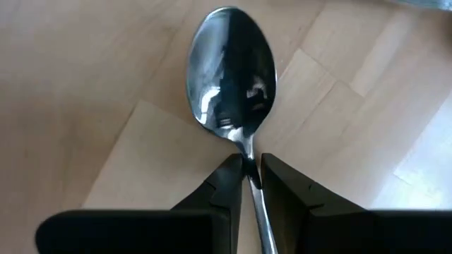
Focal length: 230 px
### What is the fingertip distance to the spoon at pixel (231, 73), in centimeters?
4.5cm.

